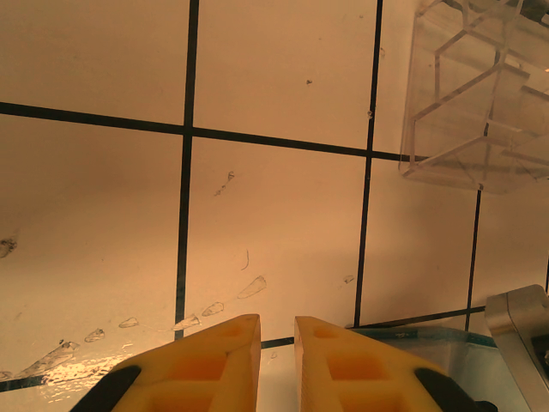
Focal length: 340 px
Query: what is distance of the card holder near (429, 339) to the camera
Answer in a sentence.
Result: The estimated depth of the card holder near (429, 339) from the camera is 0.216m.
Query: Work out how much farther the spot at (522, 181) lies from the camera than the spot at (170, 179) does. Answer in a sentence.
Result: Relative to the spot at (170, 179), the spot at (522, 181) is further back by 0.109m.
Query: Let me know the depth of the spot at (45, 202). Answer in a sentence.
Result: Seen from the camera, the spot at (45, 202) lies at a depth of 0.124m.
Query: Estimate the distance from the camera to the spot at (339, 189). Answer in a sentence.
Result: The camera's distance to the spot at (339, 189) comes out to 0.181m.
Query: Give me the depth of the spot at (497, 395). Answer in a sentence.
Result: The z-distance from the camera to the spot at (497, 395) is 0.242m.
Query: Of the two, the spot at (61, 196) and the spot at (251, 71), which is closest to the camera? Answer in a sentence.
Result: Of the spot at (61, 196) and the spot at (251, 71), the one in front from the camera's view is the spot at (61, 196).
